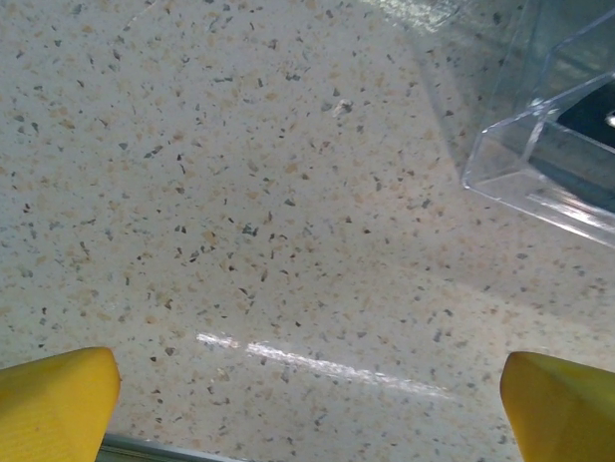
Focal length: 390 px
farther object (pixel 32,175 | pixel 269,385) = pixel 269,385
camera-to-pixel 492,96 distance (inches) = 5.9
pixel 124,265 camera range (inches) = 5.4
